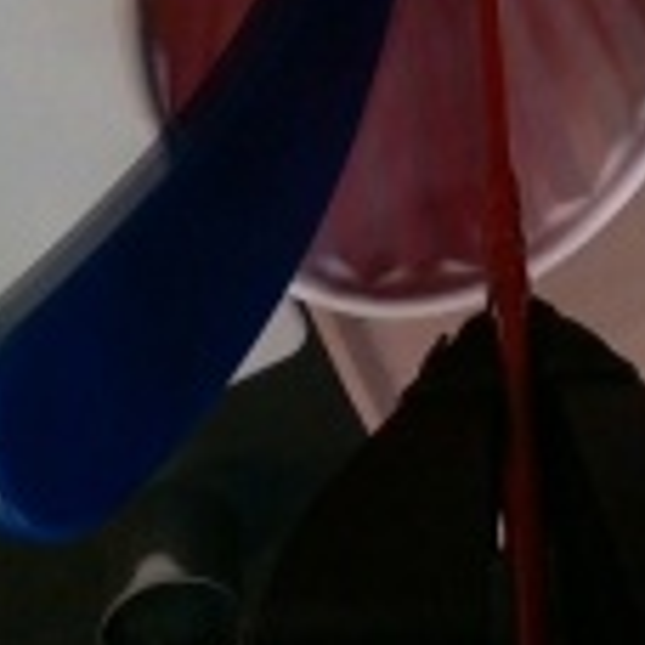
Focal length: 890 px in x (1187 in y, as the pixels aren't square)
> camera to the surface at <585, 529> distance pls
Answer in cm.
9.2
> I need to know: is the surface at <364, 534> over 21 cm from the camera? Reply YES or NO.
NO
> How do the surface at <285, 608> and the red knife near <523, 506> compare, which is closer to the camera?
surface at <285, 608>
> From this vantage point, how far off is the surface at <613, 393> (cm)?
10.4
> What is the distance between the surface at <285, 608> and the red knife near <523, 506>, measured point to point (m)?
0.039
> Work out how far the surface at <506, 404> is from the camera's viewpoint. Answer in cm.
11.2
